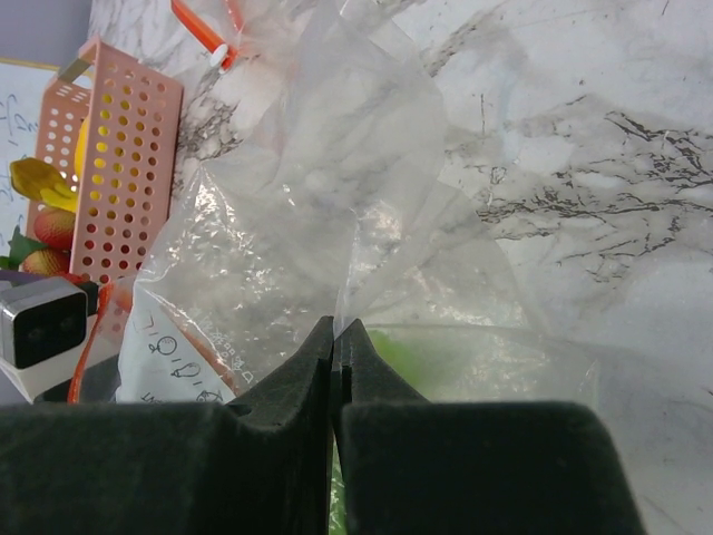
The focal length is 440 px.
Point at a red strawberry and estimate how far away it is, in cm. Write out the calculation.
Pixel: (52, 227)
Opposite edges: (35, 223), (73, 232)
Span in pixels = √((73 - 35)² + (232 - 223)²) = 39 px
True span ≈ 3.5 cm
Distance from the camera = focal length · true span / span in pixels = 440 · 3.5 / 39 = 39.5 cm
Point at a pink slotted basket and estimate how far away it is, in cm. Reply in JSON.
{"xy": [129, 106], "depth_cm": 40.9}
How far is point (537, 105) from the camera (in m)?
0.20
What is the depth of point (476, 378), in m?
0.21
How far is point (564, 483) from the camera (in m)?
0.03
